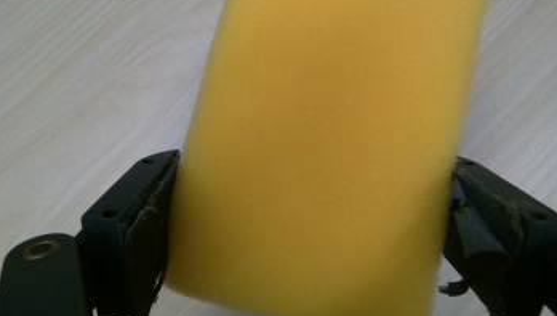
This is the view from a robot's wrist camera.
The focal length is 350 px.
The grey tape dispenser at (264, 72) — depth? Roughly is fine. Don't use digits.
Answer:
No grey tape dispenser visible
